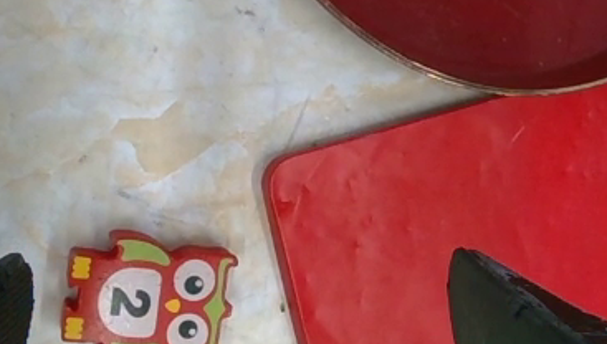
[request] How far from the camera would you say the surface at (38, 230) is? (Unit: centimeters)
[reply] The depth is 29.1cm.
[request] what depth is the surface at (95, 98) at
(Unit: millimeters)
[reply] The surface at (95, 98) sits about 295mm away.
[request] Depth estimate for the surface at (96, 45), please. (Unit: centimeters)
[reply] About 29.4cm from the camera.
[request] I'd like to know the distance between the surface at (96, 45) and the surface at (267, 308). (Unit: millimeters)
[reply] Looks like 139mm.
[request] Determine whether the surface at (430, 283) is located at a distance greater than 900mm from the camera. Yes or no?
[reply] No.
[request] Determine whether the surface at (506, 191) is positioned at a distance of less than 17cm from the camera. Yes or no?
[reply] No.
